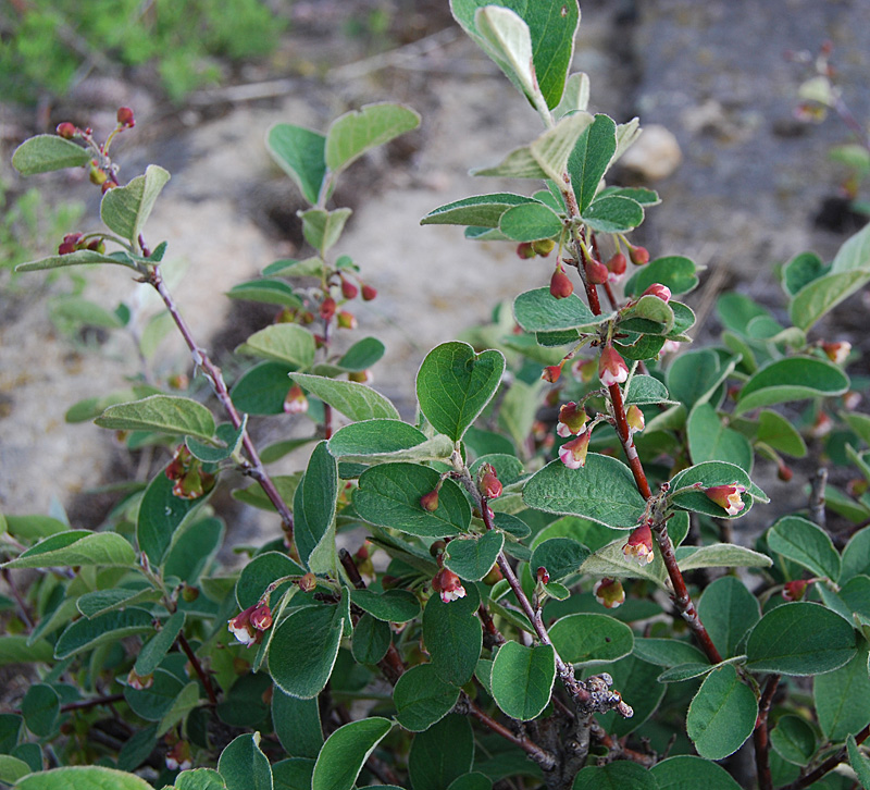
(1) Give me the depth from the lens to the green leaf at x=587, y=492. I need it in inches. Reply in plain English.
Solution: Measured from the camera, the green leaf at x=587, y=492 is 10.9 in away.
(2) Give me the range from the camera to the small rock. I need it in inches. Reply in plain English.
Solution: From where the picture was taken, the small rock is about 29.2 in away.
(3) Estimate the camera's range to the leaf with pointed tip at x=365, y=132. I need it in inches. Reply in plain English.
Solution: The leaf with pointed tip at x=365, y=132 has a depth from the camera of 13.3 in.
